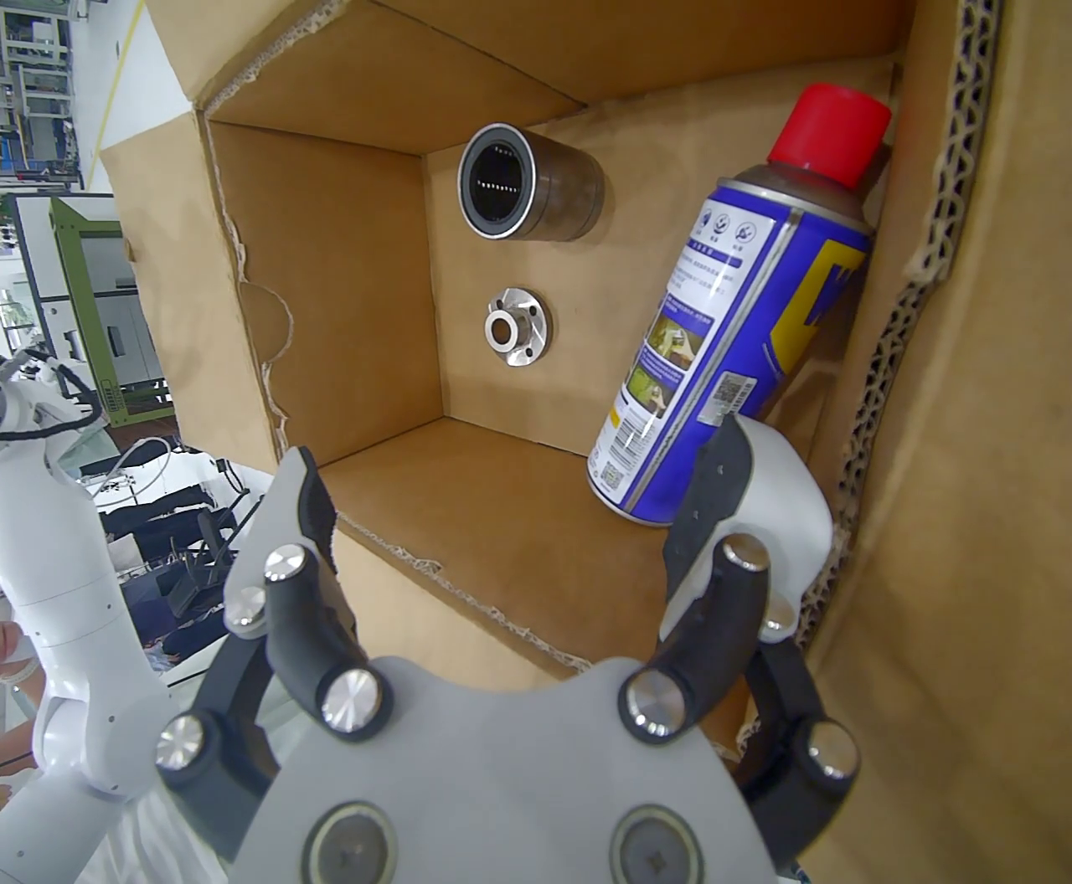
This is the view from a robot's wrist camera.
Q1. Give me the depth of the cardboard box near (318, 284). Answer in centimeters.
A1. roughly 23.0 cm

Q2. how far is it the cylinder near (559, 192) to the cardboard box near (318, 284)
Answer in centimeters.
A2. roughly 14.6 cm

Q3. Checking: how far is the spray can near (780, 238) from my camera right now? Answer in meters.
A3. roughly 0.119 m

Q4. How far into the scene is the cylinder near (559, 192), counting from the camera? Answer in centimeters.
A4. roughly 17.7 cm

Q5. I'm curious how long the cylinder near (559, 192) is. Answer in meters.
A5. roughly 0.070 m

